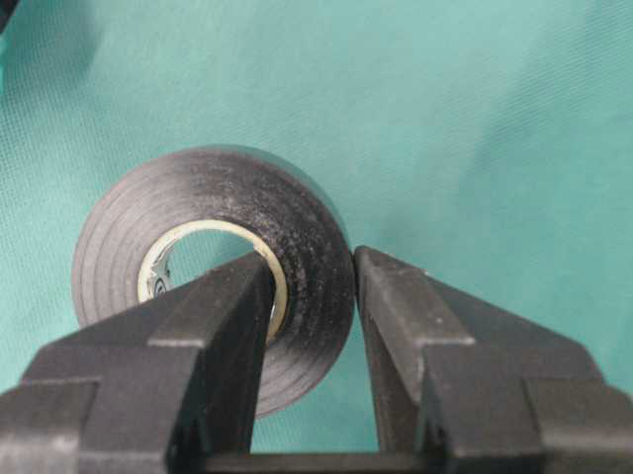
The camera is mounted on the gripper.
Is point (454, 228) less than 50cm out from the lens?
Answer:
yes
Taking depth into account, what's the distance between point (93, 379) and point (454, 228)? No need to be exact. Answer in a sentence.
Answer:
The Euclidean distance from point (93, 379) to point (454, 228) measures 16cm.
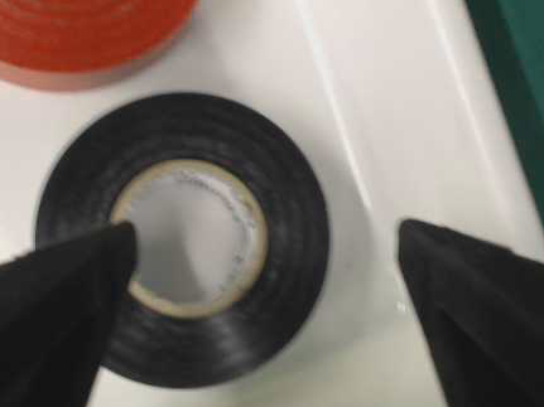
Is point (41, 299) less than 15cm out from the lens?
Answer:
yes
Taking depth into account, what's the distance between the case floor at (355, 257) and the black tape at (183, 238)? No need to be exact. Answer in a sentence.
Answer:
The Euclidean distance from the case floor at (355, 257) to the black tape at (183, 238) measures 5cm.
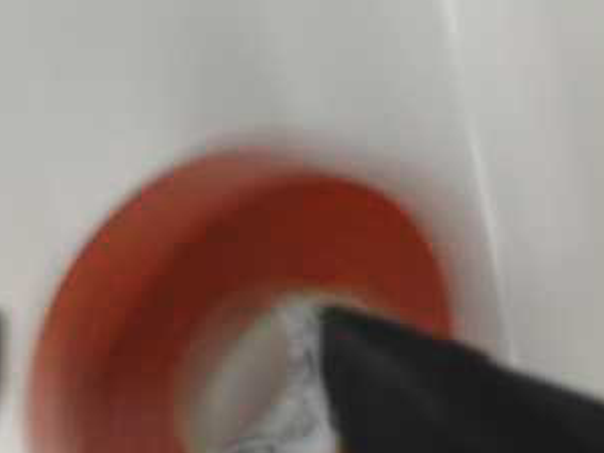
Is point (540, 348) less than 50cm out from the lens?
Answer:
yes
Taking depth into account, what's the distance between point (13, 150) and point (564, 59)? No need to be exact. Answer in a sentence.
Answer:
The Euclidean distance from point (13, 150) to point (564, 59) measures 11cm.
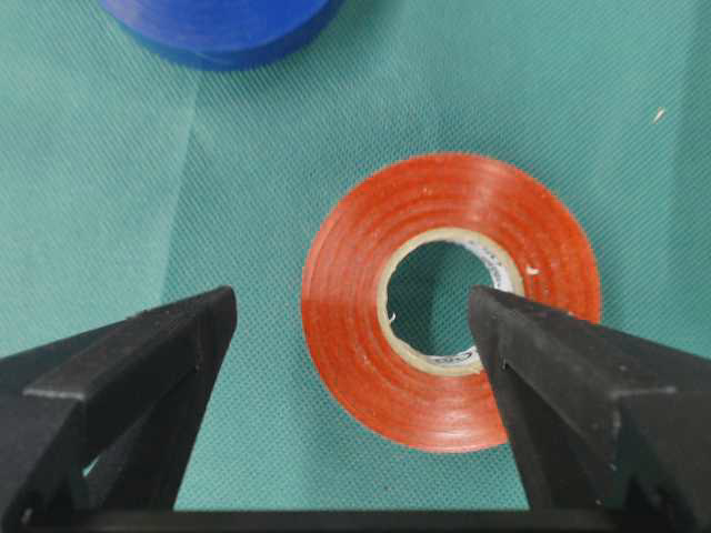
Is point (241, 242) less than 10cm out from the lens?
Answer:
no
Taking depth into account, what's the distance between point (241, 242) and the red-orange roll at (450, 299)? No need to be exact. Answer in a sentence.
Answer:
The Euclidean distance from point (241, 242) to the red-orange roll at (450, 299) measures 6cm.
